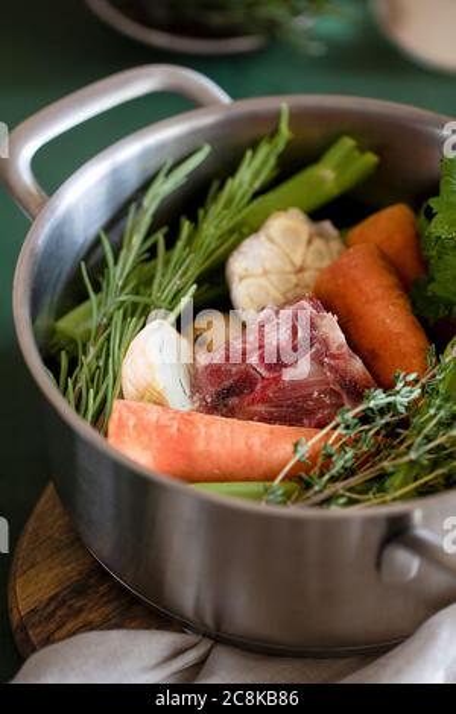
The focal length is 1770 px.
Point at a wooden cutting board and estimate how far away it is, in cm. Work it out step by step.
Location: (66, 585)
Edges: (20, 538), (105, 628)
Size in pixels = √((105 − 20)² + (628 − 538)²) = 124 px
Physical size ≈ 5.6 cm
Depth = focal length × physical size / size in pixels = 1770 × 5.6 / 124 = 79.9 cm
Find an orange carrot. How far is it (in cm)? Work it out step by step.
Location: (204, 444)
Edges: (108, 430), (315, 458)
Size in pixels = √((315 − 108)² + (458 − 430)²) = 209 px
Physical size ≈ 9.2 cm
Depth = focal length × physical size / size in pixels = 1770 × 9.2 / 209 = 77.9 cm
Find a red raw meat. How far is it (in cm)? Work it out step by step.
Location: (281, 379)
Edges: (193, 385), (357, 357)
Size in pixels = √((357 − 193)² + (385 − 357)²) = 166 px
Physical size ≈ 7.7 cm
Depth = focal length × physical size / size in pixels = 1770 × 7.7 / 166 = 82.1 cm
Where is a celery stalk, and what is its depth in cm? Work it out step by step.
Location: (259, 210)
Edges: (52, 344), (371, 152)
Size in pixels = √((371 − 52)² + (344 − 152)²) = 372 px
Physical size ≈ 19.2 cm
Depth = focal length × physical size / size in pixels = 1770 × 19.2 / 372 = 91.4 cm
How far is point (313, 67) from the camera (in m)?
1.156
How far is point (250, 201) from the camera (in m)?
0.930
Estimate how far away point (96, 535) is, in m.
0.773
